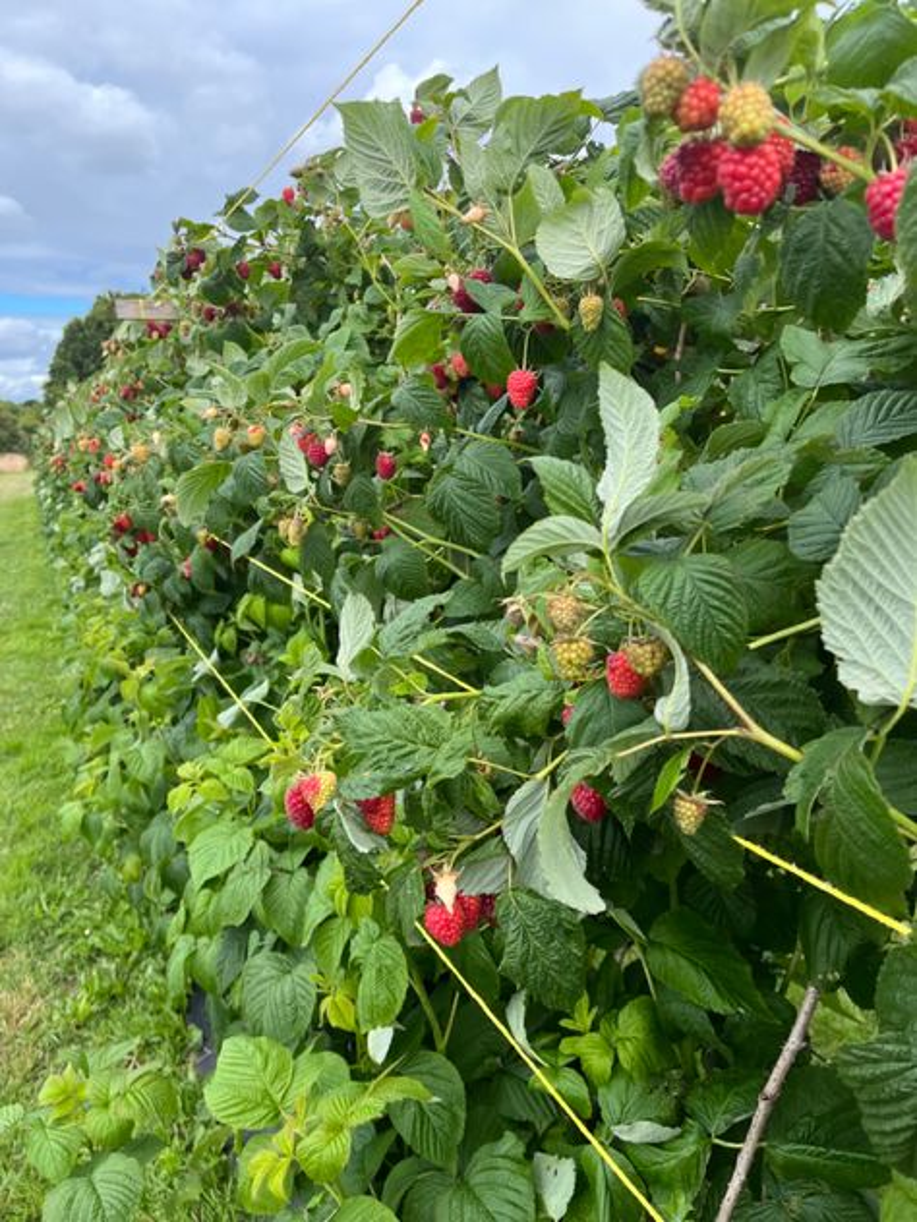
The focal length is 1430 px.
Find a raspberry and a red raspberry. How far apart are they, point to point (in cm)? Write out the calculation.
Raspberry: pixel (749, 178), depth: about 50.3 cm
Red raspberry: pixel (885, 200), depth: about 49.7 cm
Gap across the image: about 4.7 cm
Depth gap = 50.3 - 49.7 = 0.6 cm
Straight-line distance = sqrt(gap across the image^2 + depth gap^2) = sqrt(4.7^2 + 0.6^2) = 4.7 cm
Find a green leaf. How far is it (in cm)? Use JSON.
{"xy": [625, 445], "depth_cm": 56.5}
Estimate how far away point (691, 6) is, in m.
0.520
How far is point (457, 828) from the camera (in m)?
0.741
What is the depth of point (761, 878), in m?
0.743
